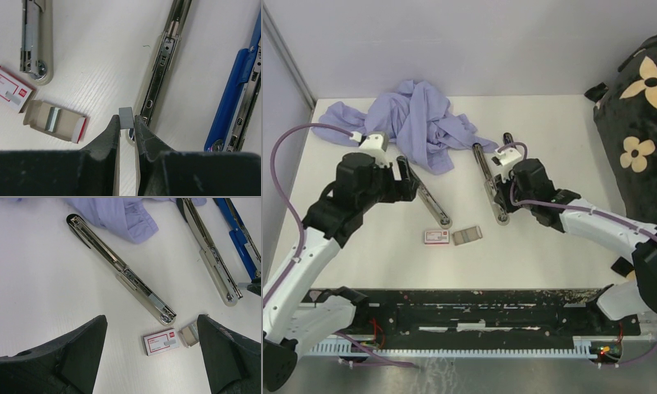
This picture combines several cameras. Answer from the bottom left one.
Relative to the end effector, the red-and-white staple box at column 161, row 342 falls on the right.
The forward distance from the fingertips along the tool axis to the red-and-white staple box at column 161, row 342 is 7 centimetres.
